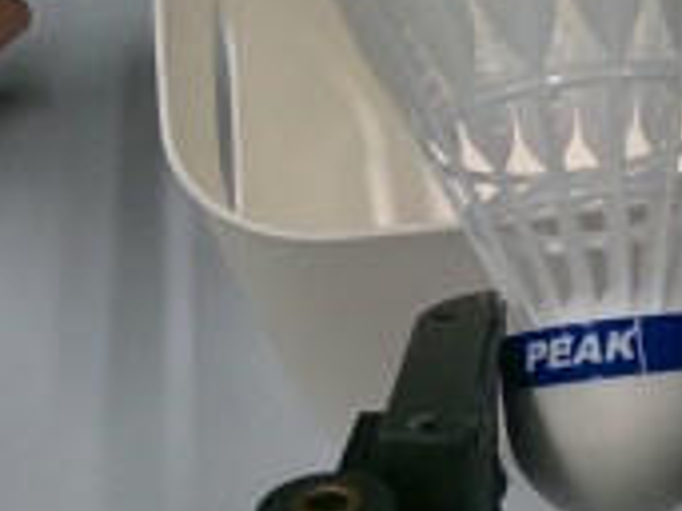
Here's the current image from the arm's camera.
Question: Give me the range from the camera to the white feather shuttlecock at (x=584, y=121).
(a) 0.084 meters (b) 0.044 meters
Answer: (a) 0.084 meters

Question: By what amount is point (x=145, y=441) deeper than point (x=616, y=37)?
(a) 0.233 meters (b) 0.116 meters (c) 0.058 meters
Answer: (a) 0.233 meters

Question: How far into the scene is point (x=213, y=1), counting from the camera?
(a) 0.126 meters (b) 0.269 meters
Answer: (b) 0.269 meters

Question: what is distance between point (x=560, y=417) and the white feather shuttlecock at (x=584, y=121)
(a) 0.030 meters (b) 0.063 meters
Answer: (a) 0.030 meters

